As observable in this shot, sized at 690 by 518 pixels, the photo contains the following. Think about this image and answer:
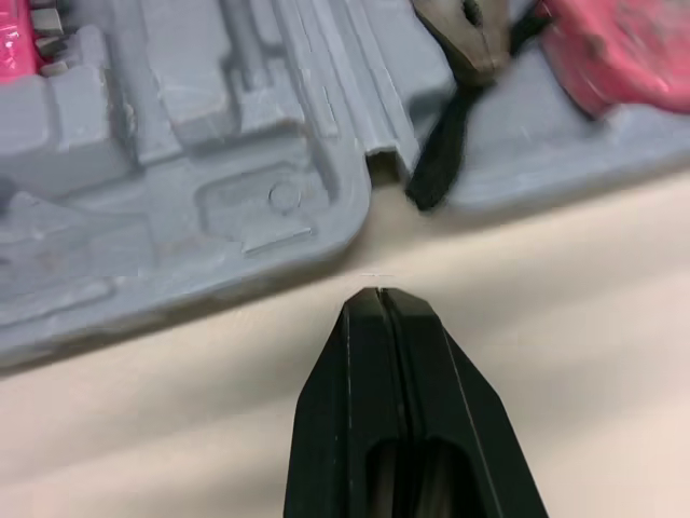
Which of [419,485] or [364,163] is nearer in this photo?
[419,485]

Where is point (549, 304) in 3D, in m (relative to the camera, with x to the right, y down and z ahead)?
(0.047, 0.010, 0.099)

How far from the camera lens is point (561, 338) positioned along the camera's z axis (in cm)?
9.7

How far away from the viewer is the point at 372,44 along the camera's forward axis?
10.8 cm

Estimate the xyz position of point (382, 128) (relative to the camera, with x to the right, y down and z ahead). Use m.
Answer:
(0.008, -0.032, 0.102)

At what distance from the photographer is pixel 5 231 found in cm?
9.7

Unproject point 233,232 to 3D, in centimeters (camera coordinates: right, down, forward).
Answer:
(-2.7, -0.7, 9.8)

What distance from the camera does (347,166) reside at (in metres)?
0.099

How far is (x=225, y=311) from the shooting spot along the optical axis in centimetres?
9.8

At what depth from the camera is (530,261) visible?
10.1cm

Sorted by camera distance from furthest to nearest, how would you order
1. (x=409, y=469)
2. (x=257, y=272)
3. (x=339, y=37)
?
1. (x=339, y=37)
2. (x=257, y=272)
3. (x=409, y=469)

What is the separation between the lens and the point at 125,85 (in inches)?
4.21

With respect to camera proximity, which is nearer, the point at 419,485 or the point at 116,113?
the point at 419,485

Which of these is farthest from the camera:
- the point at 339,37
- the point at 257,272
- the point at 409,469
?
the point at 339,37

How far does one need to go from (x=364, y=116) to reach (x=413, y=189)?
24 mm

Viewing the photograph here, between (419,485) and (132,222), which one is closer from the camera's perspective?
(419,485)

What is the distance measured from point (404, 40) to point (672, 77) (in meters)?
0.064

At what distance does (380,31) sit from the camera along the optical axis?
0.108 metres

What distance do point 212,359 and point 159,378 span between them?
0.041 ft

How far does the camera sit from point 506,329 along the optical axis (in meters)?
0.097

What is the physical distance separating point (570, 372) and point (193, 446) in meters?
0.085

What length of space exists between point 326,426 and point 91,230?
7.6 centimetres

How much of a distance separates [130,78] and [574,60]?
0.113 m
